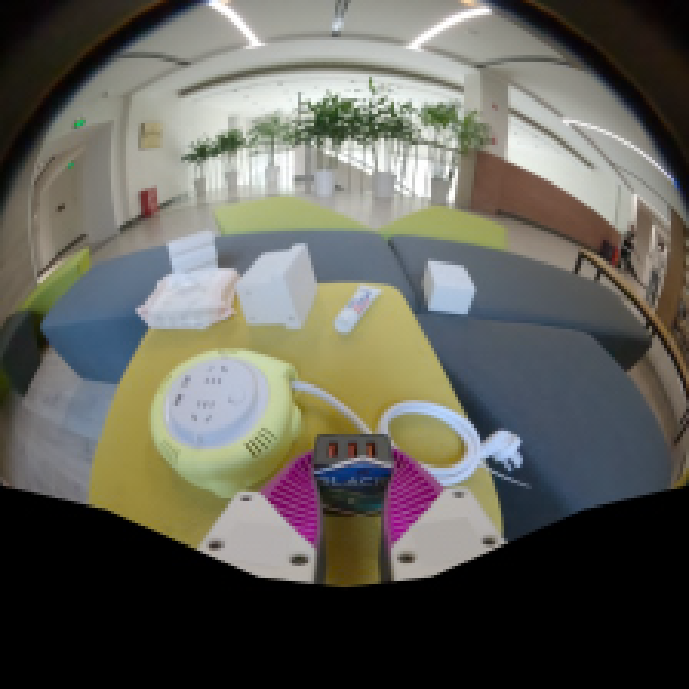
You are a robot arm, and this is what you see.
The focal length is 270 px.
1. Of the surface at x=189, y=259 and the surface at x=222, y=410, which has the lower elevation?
The surface at x=189, y=259
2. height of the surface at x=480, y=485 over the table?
0.0cm
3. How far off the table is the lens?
21.6cm
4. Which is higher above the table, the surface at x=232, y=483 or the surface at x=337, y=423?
The surface at x=232, y=483
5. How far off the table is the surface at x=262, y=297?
4.7cm
